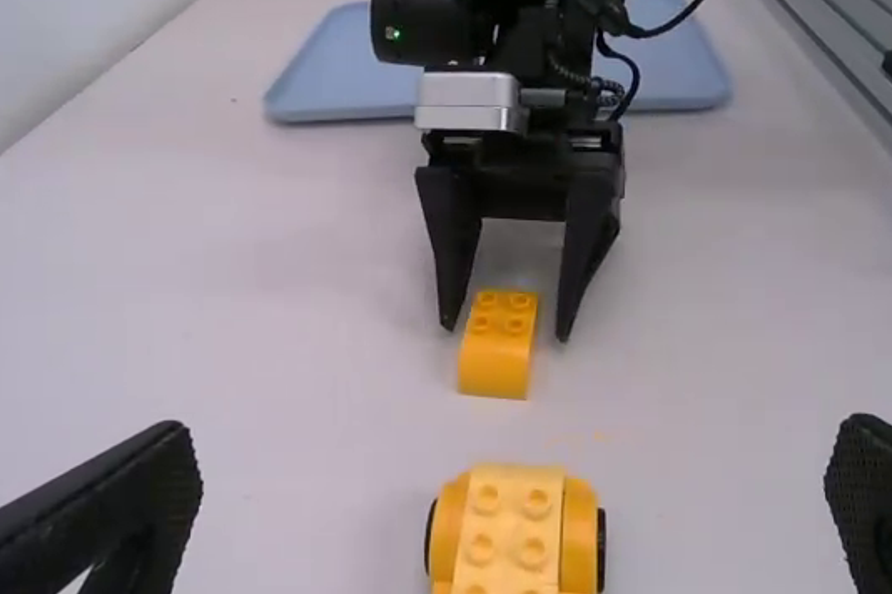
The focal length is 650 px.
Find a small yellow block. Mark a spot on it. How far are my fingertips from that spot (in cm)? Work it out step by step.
Where the fingertips would meet: at (515, 454), depth ≈ 9.5 cm
Small yellow block: at (495, 349), depth ≈ 29.5 cm
Ahead = object depth - fingertip depth = 29.5 - 9.5 = 20.0 cm
Right of the fingertips ≈ -0.8 cm
Down from the fingertips ≈ 2.5 cm
Distance = √(ahead² + right² + down²) = √(20.0² + (-0.8)² + 2.5²) = 20.2 cm
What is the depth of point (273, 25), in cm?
71.4
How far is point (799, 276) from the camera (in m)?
0.352
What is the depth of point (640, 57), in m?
0.580
